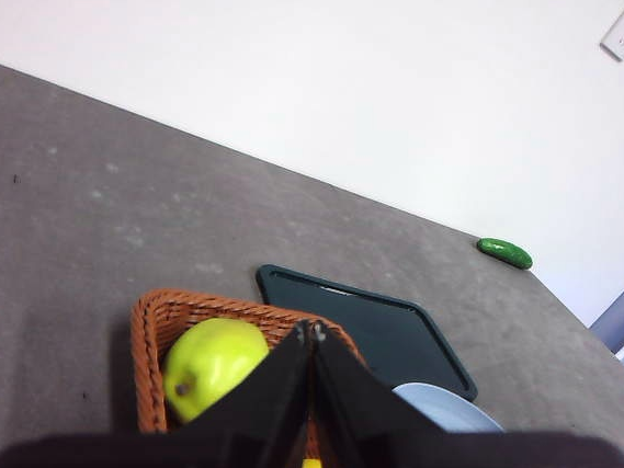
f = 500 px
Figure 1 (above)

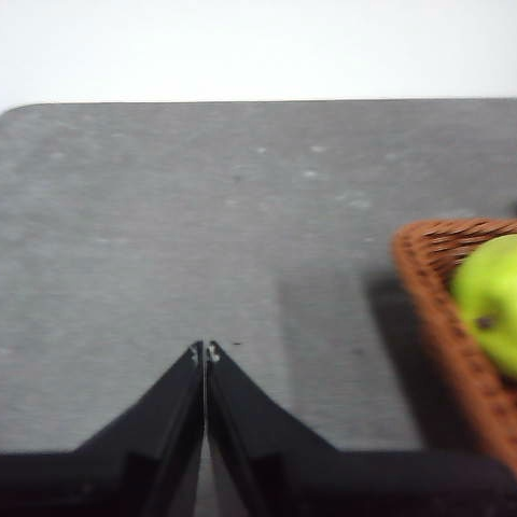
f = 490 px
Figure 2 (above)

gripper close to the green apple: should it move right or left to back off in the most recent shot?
left
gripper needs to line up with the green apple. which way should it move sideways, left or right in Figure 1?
left
